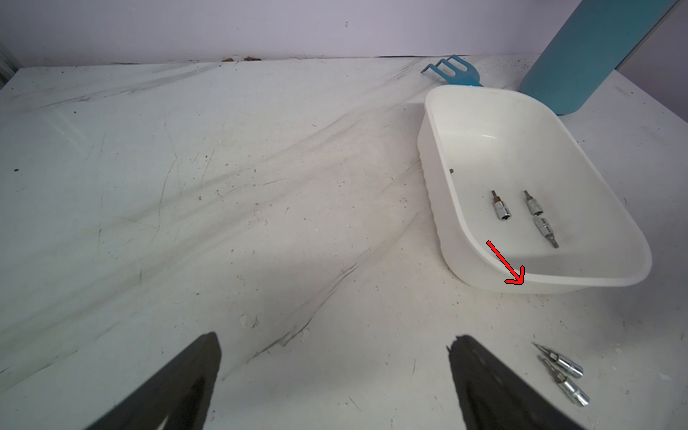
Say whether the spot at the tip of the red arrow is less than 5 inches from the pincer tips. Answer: No
